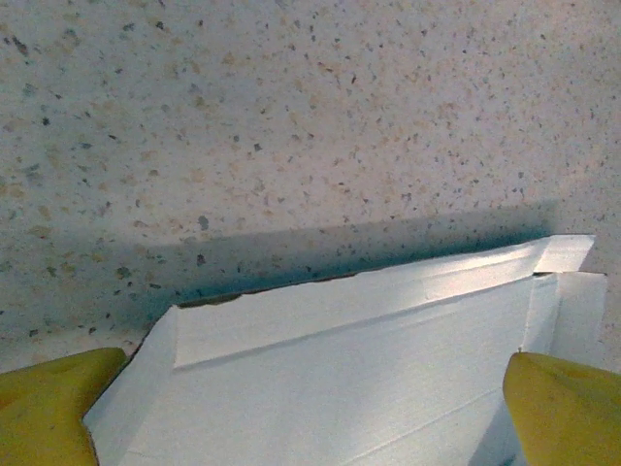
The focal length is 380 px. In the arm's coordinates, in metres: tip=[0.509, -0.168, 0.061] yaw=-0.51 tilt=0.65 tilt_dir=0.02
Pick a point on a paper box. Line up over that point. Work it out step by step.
Paper box: at (370, 368)
Spot straight below the gripper: (250, 318)
Error right in the image ≈ 0.056 m
Error up in the image ≈ -0.036 m
Image right, in the arm's axes = (cos(yaw), sin(yaw)) = (cos(-0.51), sin(-0.51)) = (0.873, -0.488)
Image up, in the arm's axes = (-sin(yaw), cos(yaw)) = (0.488, 0.873)
Move = error right × image right + error up × image up = 0.056 × (0.873, -0.488) + (-0.036) × (0.488, 0.873) = (0.031, -0.059) m
Target = tip + move = (0.509, -0.168) + (0.031, -0.059) = (0.540, -0.227) m
Length of the move = √(0.031² + (-0.059)²) = 0.067 m
Lined up to begin with (within 0.02 m)? 0.067 ≥ 0.02, so no
